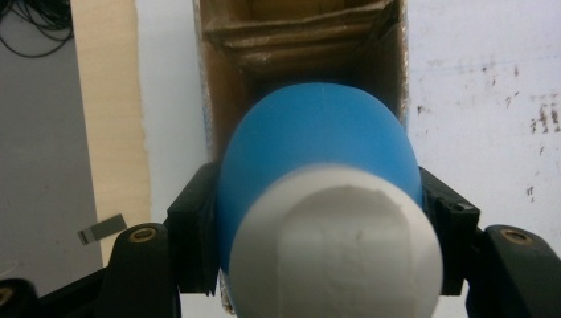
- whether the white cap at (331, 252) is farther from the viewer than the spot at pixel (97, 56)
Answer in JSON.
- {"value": false}
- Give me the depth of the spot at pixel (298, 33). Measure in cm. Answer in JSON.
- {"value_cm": 17.5}
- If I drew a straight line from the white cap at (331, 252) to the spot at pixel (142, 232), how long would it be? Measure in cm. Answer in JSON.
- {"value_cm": 4.8}
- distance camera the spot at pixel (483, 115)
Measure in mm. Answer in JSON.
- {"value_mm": 299}
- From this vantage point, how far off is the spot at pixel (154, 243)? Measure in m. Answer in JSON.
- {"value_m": 0.068}
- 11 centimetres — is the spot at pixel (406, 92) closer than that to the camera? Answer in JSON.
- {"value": false}
